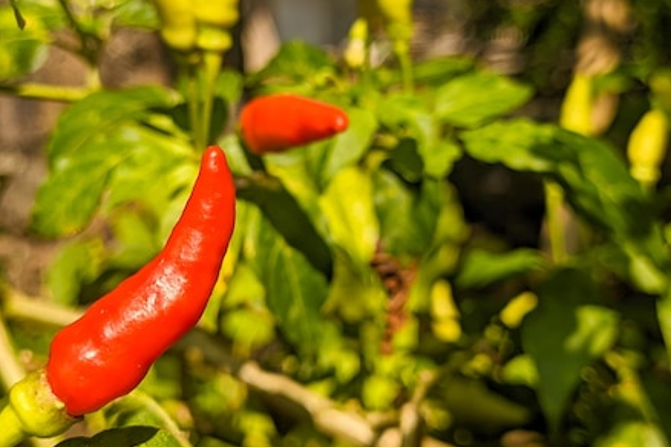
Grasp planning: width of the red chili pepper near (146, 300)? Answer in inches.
0.5in
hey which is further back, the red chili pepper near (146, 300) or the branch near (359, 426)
The branch
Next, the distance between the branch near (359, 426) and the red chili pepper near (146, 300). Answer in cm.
12.5cm
